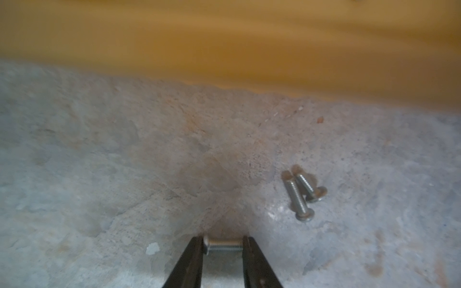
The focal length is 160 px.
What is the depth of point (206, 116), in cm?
8.0
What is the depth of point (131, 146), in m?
0.083
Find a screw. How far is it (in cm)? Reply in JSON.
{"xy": [212, 244], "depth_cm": 9.0}
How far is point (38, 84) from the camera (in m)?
0.077
